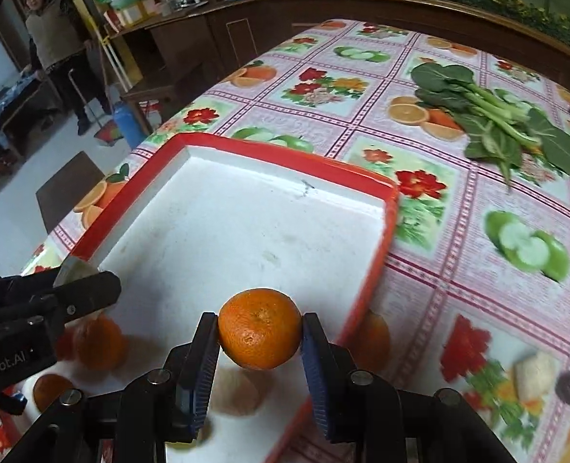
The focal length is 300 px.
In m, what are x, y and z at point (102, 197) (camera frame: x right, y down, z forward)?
(-0.180, -0.036, 0.254)

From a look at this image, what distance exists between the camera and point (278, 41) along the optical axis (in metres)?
1.158

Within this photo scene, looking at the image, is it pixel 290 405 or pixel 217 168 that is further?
pixel 217 168

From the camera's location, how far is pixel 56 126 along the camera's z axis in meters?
2.494

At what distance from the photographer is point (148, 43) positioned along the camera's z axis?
57.97 inches

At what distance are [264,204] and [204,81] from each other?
4.319 feet

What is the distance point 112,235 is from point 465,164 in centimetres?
30.7

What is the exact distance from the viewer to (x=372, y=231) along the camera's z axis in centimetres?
19.4

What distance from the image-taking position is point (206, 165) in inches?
10.17

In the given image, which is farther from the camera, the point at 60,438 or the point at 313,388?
the point at 313,388

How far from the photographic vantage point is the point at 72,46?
1.578 m

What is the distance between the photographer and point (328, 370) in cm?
8.2

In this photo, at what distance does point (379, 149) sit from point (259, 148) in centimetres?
10.4

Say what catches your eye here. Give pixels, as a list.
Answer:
- leafy greens (499, 120)

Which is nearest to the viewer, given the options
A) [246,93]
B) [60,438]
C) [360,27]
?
[60,438]

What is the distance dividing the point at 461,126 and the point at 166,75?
1420 millimetres

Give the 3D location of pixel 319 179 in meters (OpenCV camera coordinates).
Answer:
(0.025, -0.038, 0.213)

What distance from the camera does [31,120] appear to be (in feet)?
8.014
